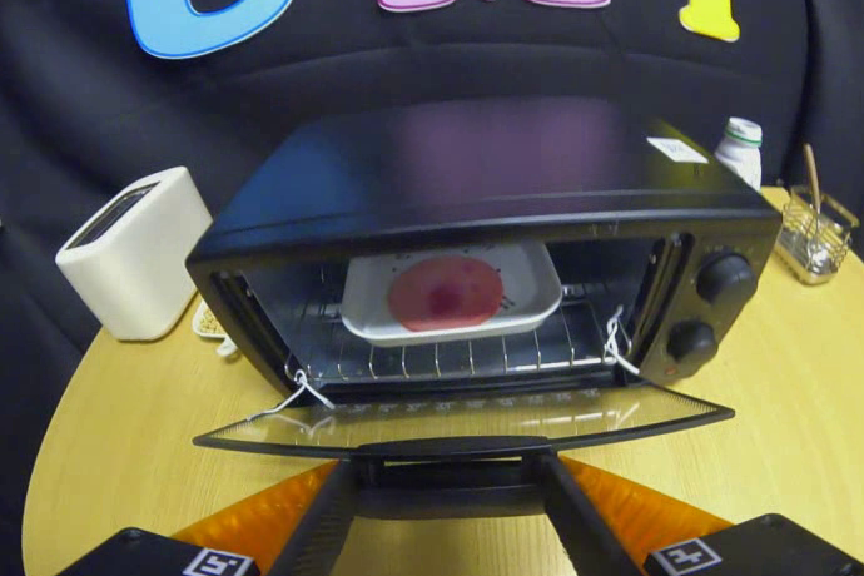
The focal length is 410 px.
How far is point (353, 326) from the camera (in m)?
0.254
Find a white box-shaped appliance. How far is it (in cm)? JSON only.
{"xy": [134, 254], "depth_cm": 32.9}
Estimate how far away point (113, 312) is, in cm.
33.4
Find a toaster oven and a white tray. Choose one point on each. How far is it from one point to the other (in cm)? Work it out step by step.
Toaster oven: at (478, 210), depth ≈ 16.4 cm
White tray: at (517, 304), depth ≈ 26.1 cm
Difference across the image ≈ 5.5 cm
Depth difference = 26.1 - 16.4 = 9.7 cm
Total distance = √(difference across the image² + depth difference²) = √(5.5² + 9.7²) = 11.2 cm
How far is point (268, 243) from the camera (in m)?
0.164
